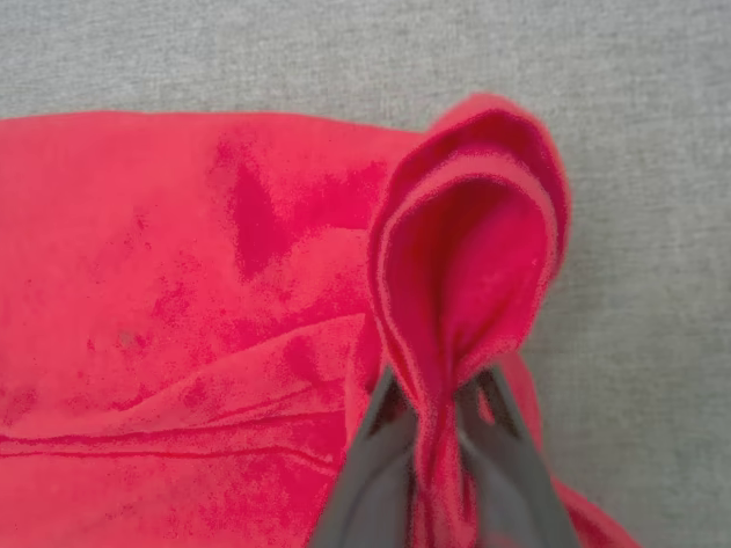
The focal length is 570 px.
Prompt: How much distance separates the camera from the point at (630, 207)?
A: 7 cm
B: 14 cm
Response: B

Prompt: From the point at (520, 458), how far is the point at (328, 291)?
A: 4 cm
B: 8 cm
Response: B

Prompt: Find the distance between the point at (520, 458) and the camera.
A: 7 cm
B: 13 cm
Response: A

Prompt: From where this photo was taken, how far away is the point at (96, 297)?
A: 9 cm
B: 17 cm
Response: B

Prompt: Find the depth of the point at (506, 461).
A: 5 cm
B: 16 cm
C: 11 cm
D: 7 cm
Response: D

